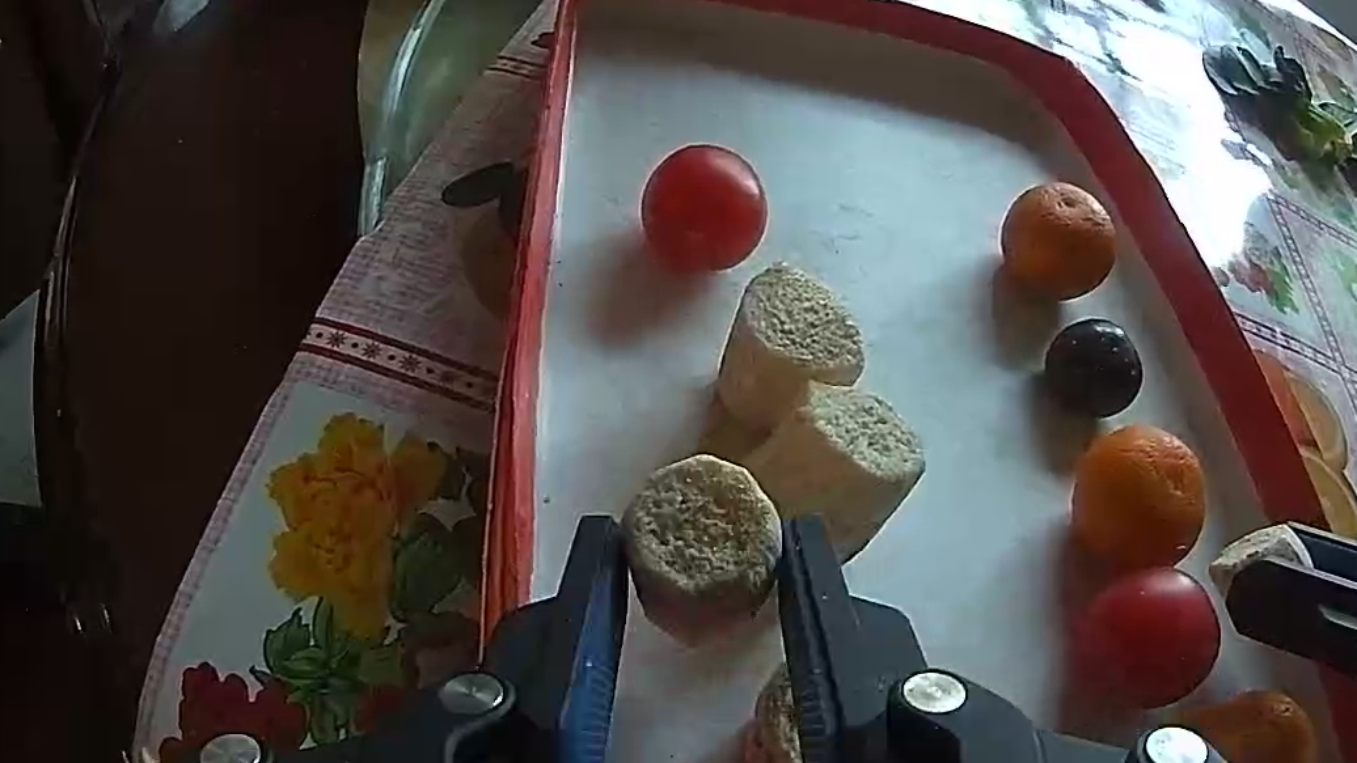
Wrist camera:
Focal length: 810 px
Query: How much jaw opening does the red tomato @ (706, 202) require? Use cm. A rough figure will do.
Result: 3 centimetres
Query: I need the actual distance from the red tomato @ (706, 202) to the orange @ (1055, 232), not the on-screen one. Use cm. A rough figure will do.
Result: 11 centimetres
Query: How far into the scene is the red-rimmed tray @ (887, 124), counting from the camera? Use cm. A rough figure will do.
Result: 27 centimetres
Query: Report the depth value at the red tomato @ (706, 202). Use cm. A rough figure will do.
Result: 19 centimetres
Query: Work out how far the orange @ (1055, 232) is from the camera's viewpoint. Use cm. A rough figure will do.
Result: 22 centimetres
